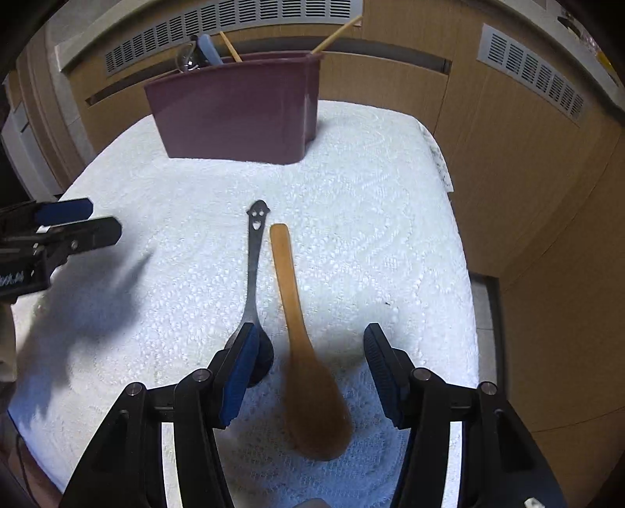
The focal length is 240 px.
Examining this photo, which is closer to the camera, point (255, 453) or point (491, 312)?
point (255, 453)

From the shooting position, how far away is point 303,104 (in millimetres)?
173

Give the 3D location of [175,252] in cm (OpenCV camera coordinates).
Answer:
(-10.0, -1.0, 15.9)

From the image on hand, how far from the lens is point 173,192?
0.651ft

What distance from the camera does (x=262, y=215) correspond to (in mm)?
178

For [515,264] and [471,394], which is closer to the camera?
[471,394]

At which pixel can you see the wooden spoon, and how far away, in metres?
[301, 336], 0.125 metres

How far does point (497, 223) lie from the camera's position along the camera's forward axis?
0.461 metres

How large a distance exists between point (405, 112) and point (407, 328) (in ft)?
1.235

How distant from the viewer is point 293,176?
0.677 ft

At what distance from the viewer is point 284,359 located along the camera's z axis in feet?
0.394

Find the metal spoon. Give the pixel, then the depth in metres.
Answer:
[256,250], 0.159 metres

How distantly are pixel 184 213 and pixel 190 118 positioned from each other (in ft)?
0.343

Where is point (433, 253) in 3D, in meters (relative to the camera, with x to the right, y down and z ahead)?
(0.090, -0.008, 0.161)

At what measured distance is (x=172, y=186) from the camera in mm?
204

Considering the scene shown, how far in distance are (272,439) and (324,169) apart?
0.706 feet

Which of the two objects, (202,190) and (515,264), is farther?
(515,264)

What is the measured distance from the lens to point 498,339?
0.587 meters

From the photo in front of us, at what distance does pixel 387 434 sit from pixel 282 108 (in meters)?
0.237
